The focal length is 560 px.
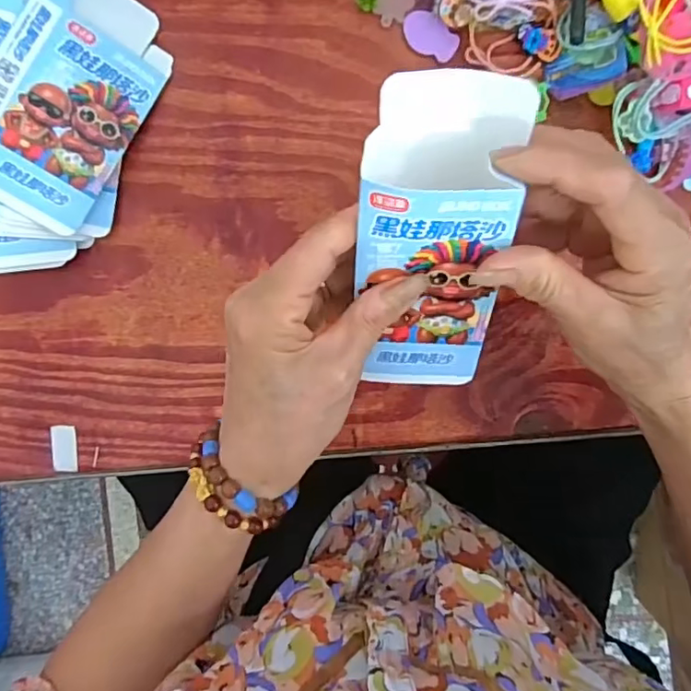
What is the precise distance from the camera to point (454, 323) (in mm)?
271

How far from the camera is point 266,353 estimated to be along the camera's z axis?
0.234 meters

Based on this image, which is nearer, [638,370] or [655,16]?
[638,370]

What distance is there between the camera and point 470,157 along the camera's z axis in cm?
21.9

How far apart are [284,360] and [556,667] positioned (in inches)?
7.78

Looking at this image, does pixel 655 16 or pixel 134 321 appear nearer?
pixel 655 16

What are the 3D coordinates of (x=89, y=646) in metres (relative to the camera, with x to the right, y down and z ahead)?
(-0.137, 0.161, 0.298)

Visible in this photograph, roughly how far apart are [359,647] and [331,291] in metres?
0.175

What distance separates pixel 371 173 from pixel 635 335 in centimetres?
13.0

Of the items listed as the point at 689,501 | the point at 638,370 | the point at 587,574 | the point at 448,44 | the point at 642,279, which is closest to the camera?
the point at 642,279

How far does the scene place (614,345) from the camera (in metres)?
0.241

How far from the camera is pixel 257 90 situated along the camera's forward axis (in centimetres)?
35.8

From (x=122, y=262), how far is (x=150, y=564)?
0.633 feet

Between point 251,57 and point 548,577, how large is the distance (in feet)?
1.350

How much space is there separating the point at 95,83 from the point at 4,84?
50 millimetres

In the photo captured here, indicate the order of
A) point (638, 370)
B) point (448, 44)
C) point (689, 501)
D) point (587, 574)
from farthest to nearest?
point (587, 574) > point (448, 44) > point (689, 501) > point (638, 370)

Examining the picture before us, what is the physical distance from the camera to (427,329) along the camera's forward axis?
27.5 cm

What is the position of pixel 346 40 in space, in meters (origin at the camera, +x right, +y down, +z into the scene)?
(0.001, -0.191, 0.351)

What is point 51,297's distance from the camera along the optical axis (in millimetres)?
375

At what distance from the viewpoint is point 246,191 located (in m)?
0.363

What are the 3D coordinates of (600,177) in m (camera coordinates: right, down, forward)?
(0.093, -0.061, 0.203)

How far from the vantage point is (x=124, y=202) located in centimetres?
36.6

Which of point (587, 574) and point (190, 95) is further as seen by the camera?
point (587, 574)
